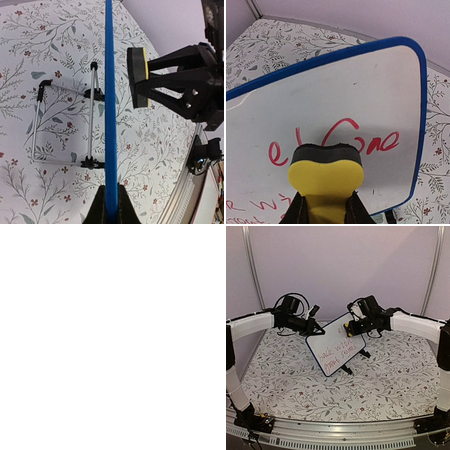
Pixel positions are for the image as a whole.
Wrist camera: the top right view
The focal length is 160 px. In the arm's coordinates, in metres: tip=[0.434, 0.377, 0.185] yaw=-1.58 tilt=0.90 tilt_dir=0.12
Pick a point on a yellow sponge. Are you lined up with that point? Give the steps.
Yellow sponge: at (326, 172)
Where the gripper would land if lowered straight down: (326, 192)
Gap right in the picture ≈ 0.005 m
Gap up in the picture ≈ 0.012 m
Picture right, in the arm's axes = (cos(yaw), sin(yaw)) = (cos(-1.58), sin(-1.58)) = (-0.009, -1.000)
Picture up, in the arm's axes = (-sin(yaw), cos(yaw)) = (1.000, -0.009)
Move = gap right × picture right + gap up × picture up = 0.005 × (-0.009, -1.000) + 0.012 × (1.000, -0.009) = (0.012, -0.005) m
Goal = tip + move = (0.434, 0.377) + (0.012, -0.005) = (0.446, 0.372) m
Distance to move = √(0.012² + (-0.005)²) = 0.013 m
Lined up (within 0.02 m)? 0.013 < 0.02, so yes
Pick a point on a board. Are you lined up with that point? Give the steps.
Board: at (370, 93)
Where the gripper would land if lowered straight down: (326, 192)
Gap right in the picture ≈ 0.031 m
Gap up in the picture ≈ 0.056 m
Picture right, in the arm's axes = (cos(yaw), sin(yaw)) = (cos(-1.58), sin(-1.58)) = (-0.009, -1.000)
Picture up, in the arm's axes = (-sin(yaw), cos(yaw)) = (1.000, -0.009)
Move = gap right × picture right + gap up × picture up = 0.031 × (-0.009, -1.000) + 0.056 × (1.000, -0.009) = (0.056, -0.032) m
Goal = tip + move = (0.434, 0.377) + (0.056, -0.032) = (0.490, 0.345) m
Distance to move = √(0.056² + (-0.032)²) = 0.064 m
Lined up (within 0.02 m)? 0.064 ≥ 0.02, so no
